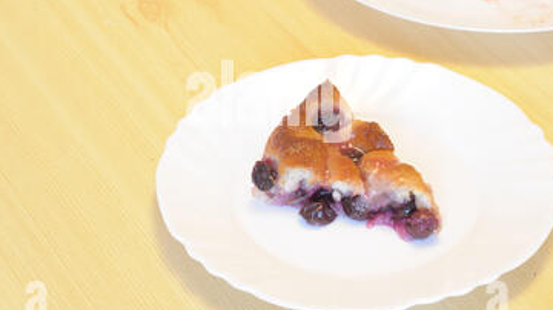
**Question:** What distance is the white plate located at (347, 252) from the camera at? Tell me briefly.
**Answer:** I'd say 64.1 centimetres.

**Question:** Could you estimate how far point (314, 23) is from the camera? Tell me briefly.
**Answer:** The depth is 81.5 centimetres.

**Question:** How far does the blueberry cake slice located at (341, 171) lie from the point of view of this shot? Tell me briefly.
**Answer:** Looks like 66.2 centimetres.

**Question:** Is the gap between the camera and point (128, 72) smaller than 40 centimetres? Reply YES or NO.
**Answer:** NO

**Question:** Depth to point (228, 211), please. Tell me briefly.
**Answer:** Looks like 66.2 centimetres.

**Question:** Where along the depth axis is point (151, 36), counting from the camera? Tell me briefly.
**Answer:** Roughly 81.1 centimetres from the viewpoint.

